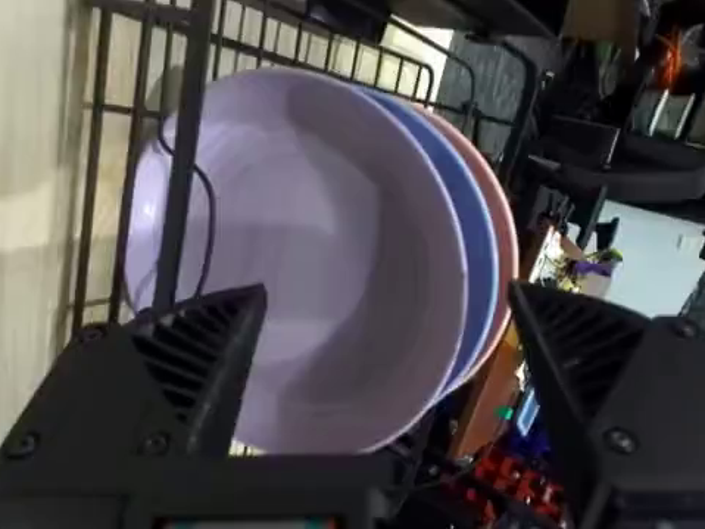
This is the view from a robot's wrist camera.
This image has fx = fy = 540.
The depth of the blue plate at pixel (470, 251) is 239 millimetres.
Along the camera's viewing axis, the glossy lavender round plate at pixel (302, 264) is 276 millimetres out.
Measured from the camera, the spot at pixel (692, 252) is 4398 millimetres away.
